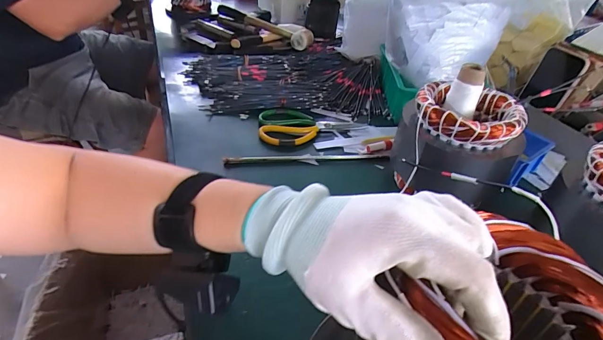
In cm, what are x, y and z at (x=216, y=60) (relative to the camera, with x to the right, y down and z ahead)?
(-18.4, -23.5, 74.9)

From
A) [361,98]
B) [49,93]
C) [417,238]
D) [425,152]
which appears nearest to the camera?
[417,238]

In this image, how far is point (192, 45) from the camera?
86.0cm

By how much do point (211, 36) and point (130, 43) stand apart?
610 mm

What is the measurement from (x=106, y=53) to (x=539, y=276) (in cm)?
147.8

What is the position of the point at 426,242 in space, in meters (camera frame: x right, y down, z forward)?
(0.065, 0.038, 0.181)

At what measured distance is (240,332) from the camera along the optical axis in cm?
32.4

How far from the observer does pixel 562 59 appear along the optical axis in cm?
61.8

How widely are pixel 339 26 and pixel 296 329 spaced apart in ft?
2.979

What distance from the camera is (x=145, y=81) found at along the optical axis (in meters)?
1.389

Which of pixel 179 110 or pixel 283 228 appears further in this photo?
pixel 179 110

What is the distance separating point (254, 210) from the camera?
0.794ft

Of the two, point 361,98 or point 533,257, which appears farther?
point 361,98

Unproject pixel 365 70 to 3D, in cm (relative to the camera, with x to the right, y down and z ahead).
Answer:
(14.2, -22.1, 77.4)

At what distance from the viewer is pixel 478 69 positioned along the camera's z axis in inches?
17.03

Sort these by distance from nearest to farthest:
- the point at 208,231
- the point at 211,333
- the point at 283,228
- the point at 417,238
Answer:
the point at 417,238 < the point at 283,228 < the point at 208,231 < the point at 211,333

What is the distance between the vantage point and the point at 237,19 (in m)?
0.912

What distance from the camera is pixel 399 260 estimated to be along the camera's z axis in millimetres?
183

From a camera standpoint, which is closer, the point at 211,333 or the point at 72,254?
the point at 211,333

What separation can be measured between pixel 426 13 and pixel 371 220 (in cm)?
54.3

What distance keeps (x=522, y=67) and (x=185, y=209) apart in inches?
29.31

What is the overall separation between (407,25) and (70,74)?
3.038ft

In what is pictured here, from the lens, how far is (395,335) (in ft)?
0.570
